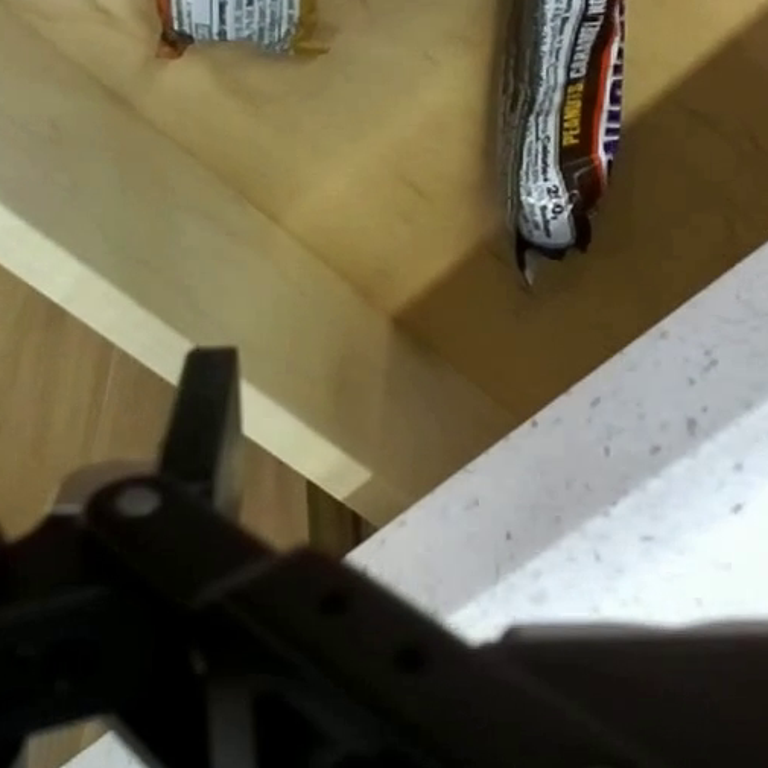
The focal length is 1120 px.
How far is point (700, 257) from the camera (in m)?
0.360
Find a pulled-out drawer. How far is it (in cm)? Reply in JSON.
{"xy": [34, 195], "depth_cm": 26.3}
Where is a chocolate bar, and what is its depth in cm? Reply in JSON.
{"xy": [569, 28], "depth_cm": 29.6}
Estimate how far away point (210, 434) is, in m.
0.132
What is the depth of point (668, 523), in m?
0.214
